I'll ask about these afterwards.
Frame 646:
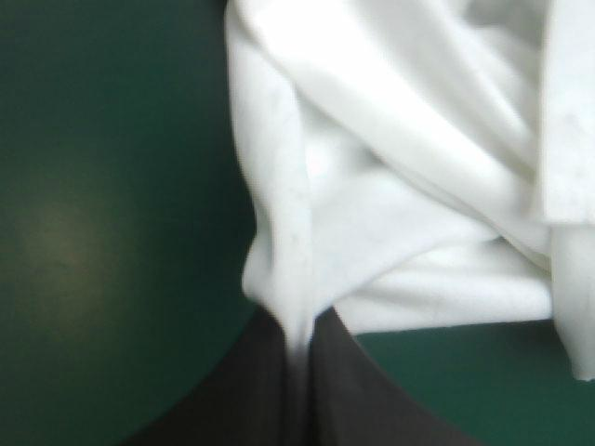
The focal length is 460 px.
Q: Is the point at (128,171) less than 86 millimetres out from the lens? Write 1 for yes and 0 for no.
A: 0
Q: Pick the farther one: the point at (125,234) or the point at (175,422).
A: point at (125,234)
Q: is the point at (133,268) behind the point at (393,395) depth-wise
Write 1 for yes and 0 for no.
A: 1
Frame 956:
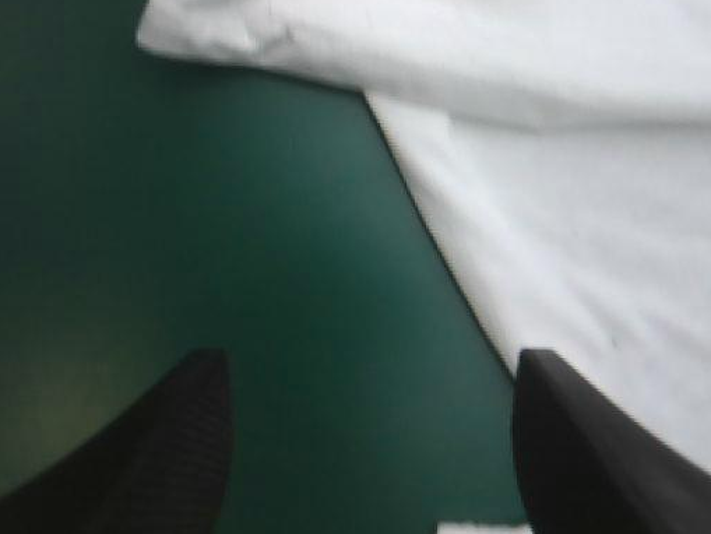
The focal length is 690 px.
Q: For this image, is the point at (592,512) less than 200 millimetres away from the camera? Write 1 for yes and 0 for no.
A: 1
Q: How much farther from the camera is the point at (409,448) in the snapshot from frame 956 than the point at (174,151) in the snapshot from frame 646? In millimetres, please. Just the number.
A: 113
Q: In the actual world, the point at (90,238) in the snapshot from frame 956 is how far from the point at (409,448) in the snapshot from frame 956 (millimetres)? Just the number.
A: 156
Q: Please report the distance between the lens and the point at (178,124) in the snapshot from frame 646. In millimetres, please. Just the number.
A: 175
